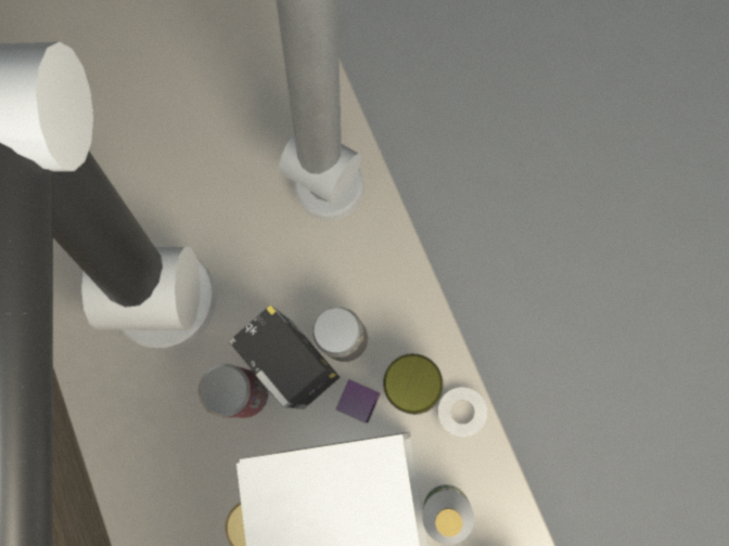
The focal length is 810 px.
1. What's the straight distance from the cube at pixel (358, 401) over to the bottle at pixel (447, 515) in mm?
208
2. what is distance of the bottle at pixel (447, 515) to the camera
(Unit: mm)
907
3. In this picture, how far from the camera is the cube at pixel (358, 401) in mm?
1057
